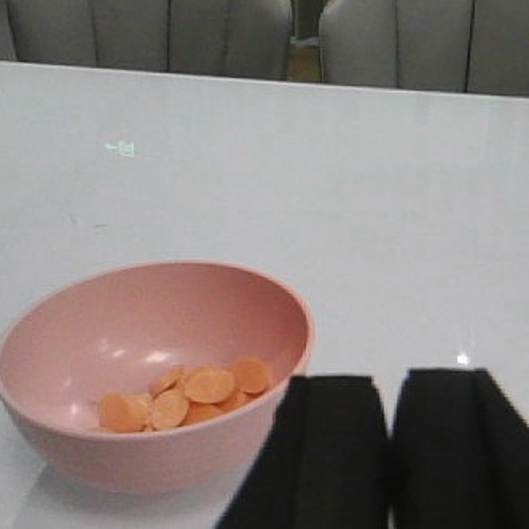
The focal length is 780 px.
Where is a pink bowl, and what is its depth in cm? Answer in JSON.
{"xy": [109, 332], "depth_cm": 38.4}
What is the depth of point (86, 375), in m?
0.37
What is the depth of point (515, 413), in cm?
10.3
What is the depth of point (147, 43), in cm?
133.9
